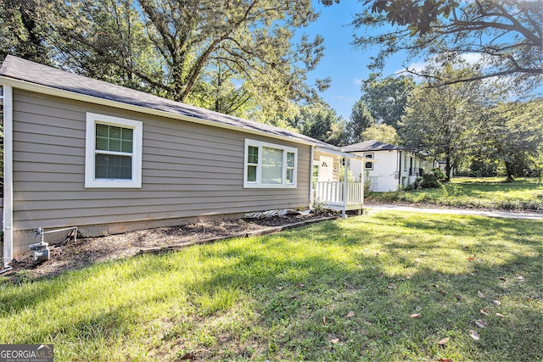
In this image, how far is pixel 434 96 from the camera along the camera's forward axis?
18156 mm

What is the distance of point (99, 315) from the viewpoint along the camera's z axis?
2.21m

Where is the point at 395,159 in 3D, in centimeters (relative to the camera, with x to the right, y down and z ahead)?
(880, -150, 1700)

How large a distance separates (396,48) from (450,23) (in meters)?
1.43

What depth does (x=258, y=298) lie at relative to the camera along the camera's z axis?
8.59 ft

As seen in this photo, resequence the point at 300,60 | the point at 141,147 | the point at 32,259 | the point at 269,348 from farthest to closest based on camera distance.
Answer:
the point at 300,60 > the point at 141,147 > the point at 32,259 > the point at 269,348

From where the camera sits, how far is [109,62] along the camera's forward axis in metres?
11.5

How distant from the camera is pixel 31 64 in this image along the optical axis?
210 inches

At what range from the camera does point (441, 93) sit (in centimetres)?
1590

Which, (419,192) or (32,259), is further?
(419,192)

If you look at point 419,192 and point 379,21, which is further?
point 419,192

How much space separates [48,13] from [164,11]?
420cm

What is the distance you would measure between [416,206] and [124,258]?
43.9 ft

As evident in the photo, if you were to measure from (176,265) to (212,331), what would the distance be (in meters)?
1.65

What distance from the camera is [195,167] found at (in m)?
6.27

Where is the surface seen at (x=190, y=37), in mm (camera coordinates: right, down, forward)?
(-4179, -7396, 12383)

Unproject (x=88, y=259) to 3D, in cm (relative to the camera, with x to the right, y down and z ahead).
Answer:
(-290, 125, 380)

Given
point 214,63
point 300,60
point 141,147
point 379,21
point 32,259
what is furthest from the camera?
point 214,63

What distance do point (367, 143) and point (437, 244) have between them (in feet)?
52.5

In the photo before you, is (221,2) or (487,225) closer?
(487,225)

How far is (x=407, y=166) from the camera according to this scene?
19.1m

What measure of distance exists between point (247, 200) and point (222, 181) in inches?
43.8

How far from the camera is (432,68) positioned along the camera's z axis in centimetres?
831
